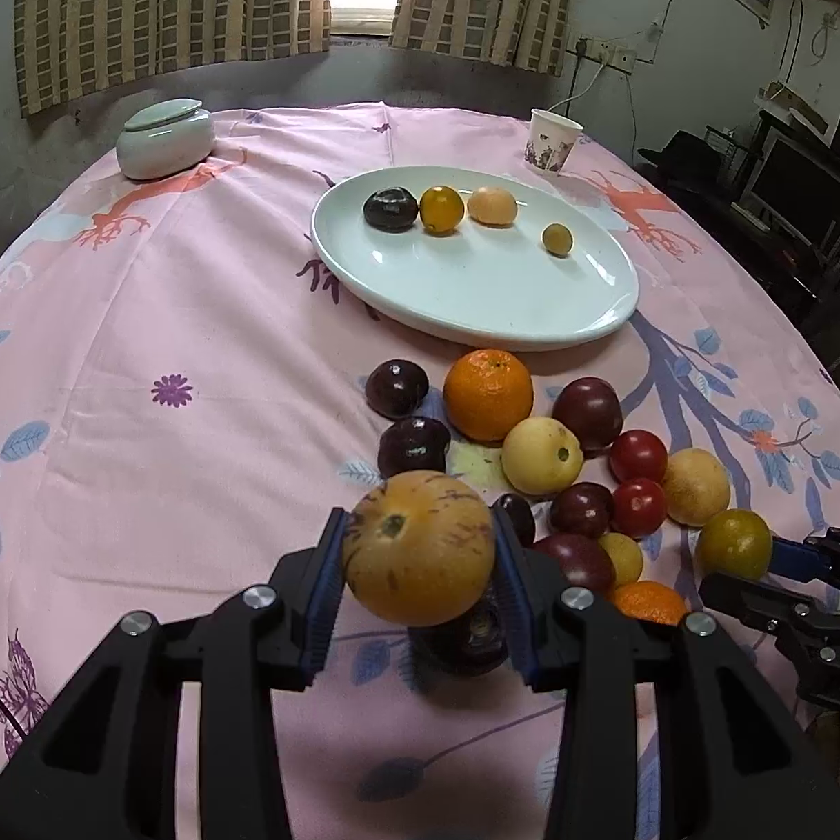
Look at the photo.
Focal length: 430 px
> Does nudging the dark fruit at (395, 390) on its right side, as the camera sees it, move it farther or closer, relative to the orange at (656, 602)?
Farther.
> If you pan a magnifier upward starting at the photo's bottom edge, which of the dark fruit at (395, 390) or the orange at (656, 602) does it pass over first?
The orange.
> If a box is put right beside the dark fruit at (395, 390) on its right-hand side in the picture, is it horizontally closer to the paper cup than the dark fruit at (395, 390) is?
Yes.
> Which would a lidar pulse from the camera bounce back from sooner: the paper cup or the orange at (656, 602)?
The orange.
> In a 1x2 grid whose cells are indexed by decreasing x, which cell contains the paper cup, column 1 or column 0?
Column 0.
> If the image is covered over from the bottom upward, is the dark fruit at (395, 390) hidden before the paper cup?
Yes.
